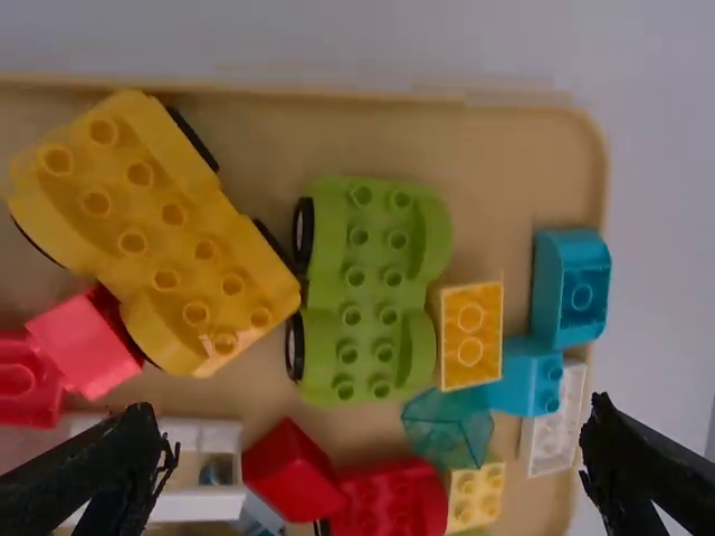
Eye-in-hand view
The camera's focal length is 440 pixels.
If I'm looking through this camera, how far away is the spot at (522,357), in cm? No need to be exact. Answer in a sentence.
The camera is separated from the spot at (522,357) by 21 cm.
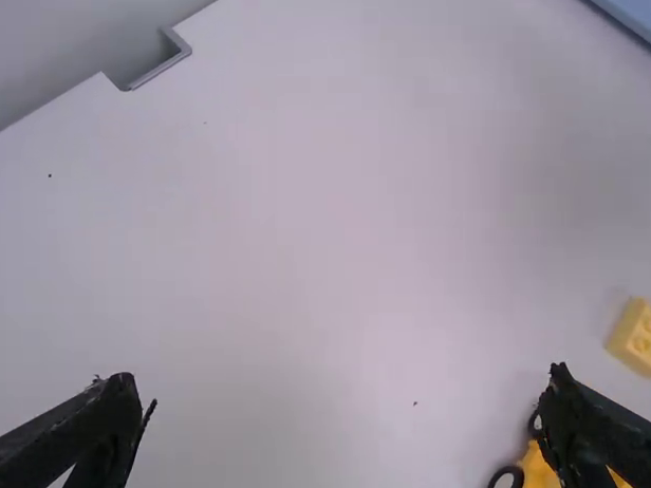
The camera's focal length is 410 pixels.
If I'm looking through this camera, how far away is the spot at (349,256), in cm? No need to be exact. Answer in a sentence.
The camera is separated from the spot at (349,256) by 29 cm.
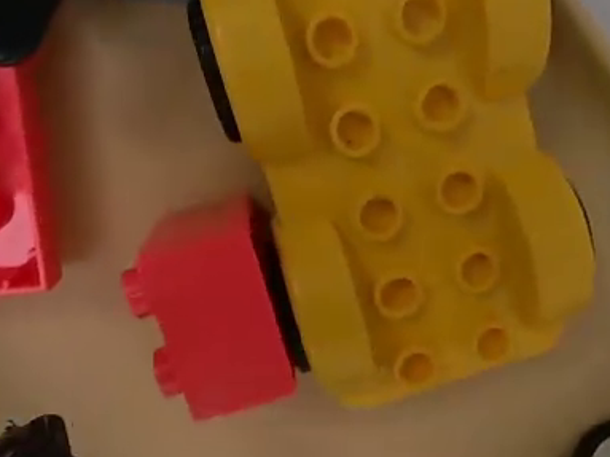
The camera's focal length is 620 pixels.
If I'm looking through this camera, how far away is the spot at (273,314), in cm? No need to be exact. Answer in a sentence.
The camera is separated from the spot at (273,314) by 11 cm.
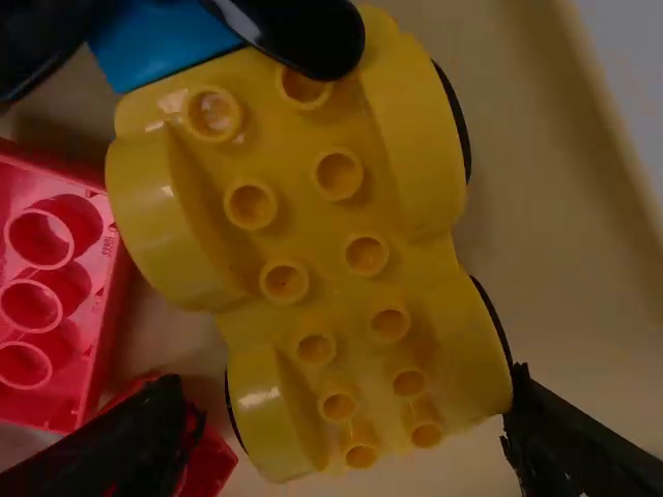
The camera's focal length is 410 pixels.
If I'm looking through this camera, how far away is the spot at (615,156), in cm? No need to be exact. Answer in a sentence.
The camera is separated from the spot at (615,156) by 10 cm.
